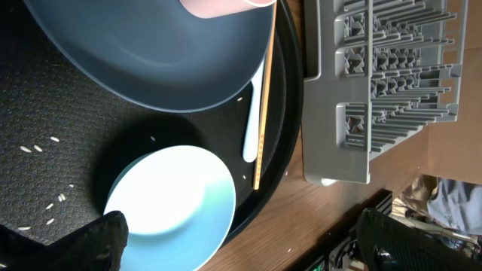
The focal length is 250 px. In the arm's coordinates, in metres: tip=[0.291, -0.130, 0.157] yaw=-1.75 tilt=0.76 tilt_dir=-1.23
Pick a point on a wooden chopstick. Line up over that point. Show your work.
Wooden chopstick: pixel (265, 95)
Spot straight below the gripper: (141, 166)
Gap right in the picture ≈ 0.162 m
Gap up in the picture ≈ 0.062 m
Picture right, in the arm's axes = (cos(yaw), sin(yaw)) = (cos(-1.75), sin(-1.75)) = (-0.178, -0.984)
Picture up, in the arm's axes = (-sin(yaw), cos(yaw)) = (0.984, -0.178)
Move = gap right × picture right + gap up × picture up = 0.162 × (-0.178, -0.984) + 0.062 × (0.984, -0.178) = (0.032, -0.170) m
New position = tip + move = (0.291, -0.130) + (0.032, -0.170) = (0.323, -0.300) m
Distance to move = √(0.032² + (-0.170)²) = 0.173 m
Lined up already (within 0.02 m)? 0.173 ≥ 0.02, so no
